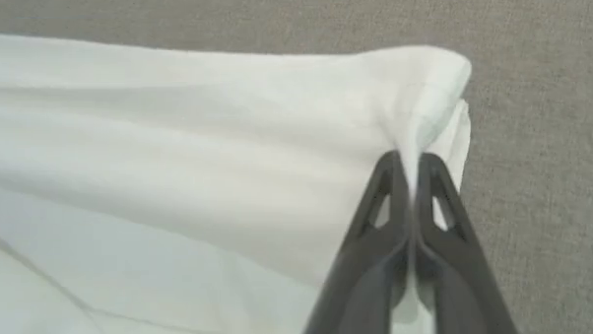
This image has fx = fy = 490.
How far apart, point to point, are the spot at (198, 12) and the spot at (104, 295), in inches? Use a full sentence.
The distance from the spot at (198, 12) to the spot at (104, 295) is 6.8 in.
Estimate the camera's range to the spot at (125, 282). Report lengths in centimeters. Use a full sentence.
Looking through the camera, the spot at (125, 282) is about 23.8 cm away.
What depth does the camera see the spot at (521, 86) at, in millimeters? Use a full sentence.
In camera coordinates, the spot at (521, 86) has a depth of 199 mm.
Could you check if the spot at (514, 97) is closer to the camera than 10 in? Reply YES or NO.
YES.
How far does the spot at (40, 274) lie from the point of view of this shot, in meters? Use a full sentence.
The depth of the spot at (40, 274) is 0.258 m.
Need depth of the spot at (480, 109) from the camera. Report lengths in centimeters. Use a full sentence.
The spot at (480, 109) has a depth from the camera of 20.1 cm.
